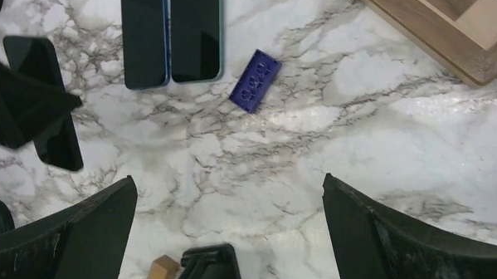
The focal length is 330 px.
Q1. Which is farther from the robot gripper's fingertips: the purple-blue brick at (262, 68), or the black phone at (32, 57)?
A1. The black phone

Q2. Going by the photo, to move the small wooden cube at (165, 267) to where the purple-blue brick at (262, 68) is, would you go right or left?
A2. Right

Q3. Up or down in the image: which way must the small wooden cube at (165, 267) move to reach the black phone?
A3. Up

